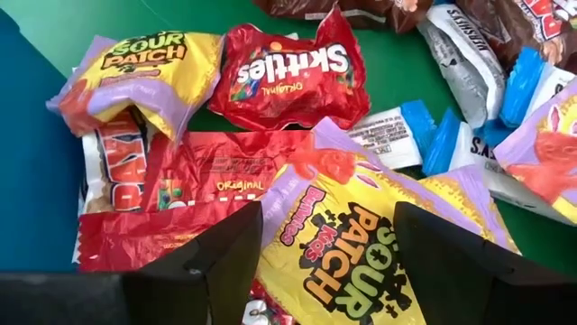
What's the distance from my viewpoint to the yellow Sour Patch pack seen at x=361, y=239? Approx. 10.1 cm
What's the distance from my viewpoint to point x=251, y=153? Approx. 13.0 cm
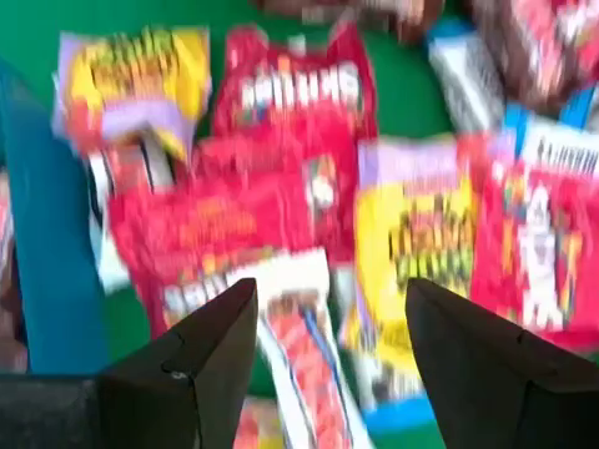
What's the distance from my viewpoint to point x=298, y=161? Approx. 17.9 cm
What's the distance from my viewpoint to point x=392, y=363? Approx. 17.5 cm
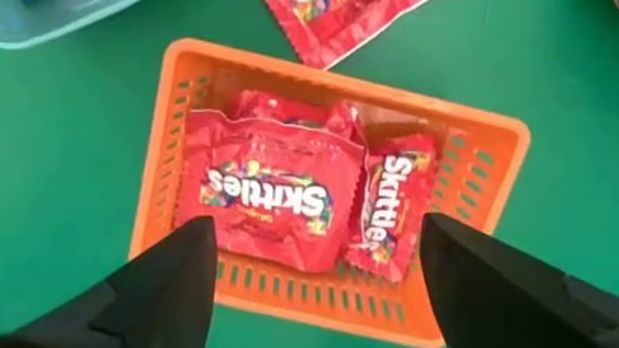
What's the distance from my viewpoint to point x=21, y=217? Approx. 26.6 cm
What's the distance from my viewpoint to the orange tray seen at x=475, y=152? Approx. 23.4 cm
